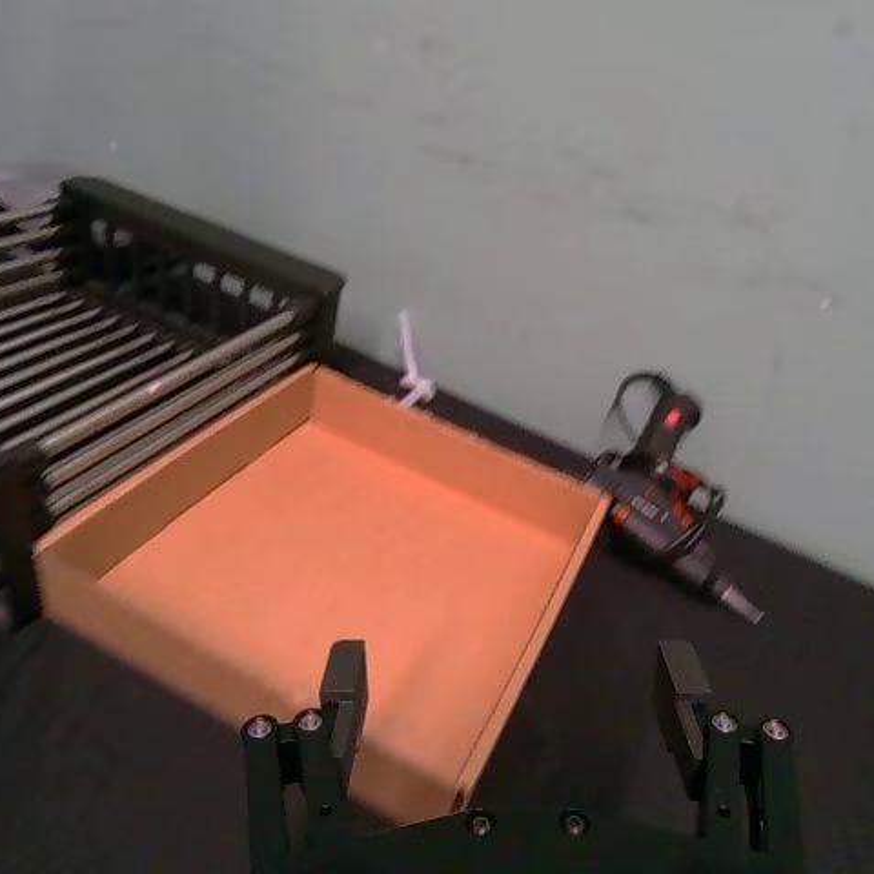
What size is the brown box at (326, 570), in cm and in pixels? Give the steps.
Real size ≈ 20.0 cm
Opposite edges: (134, 475), (529, 672)
Size in the image = √((529 - 134)² + (672 - 475)²) = 441 px
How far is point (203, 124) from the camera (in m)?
0.540
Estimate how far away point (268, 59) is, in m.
0.492
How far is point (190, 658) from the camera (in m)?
0.274
